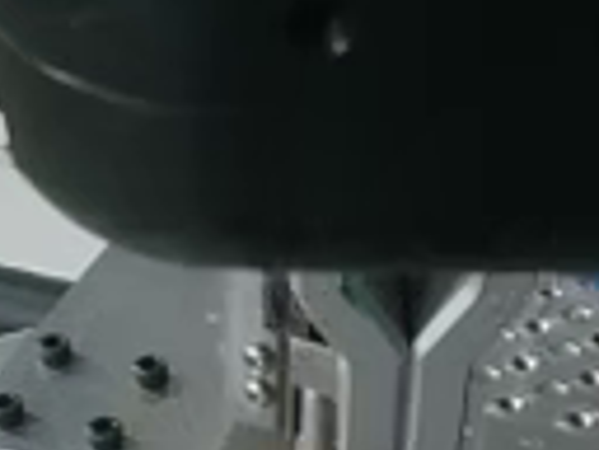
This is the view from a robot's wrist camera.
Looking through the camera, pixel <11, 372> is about 40.3 centimetres away.
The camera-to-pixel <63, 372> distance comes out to 40.4 centimetres.
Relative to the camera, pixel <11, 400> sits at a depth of 38.9 centimetres.
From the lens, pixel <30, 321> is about 48.1 centimetres away.
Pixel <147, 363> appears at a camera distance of 40.6 centimetres.
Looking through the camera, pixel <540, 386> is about 40.6 centimetres away.
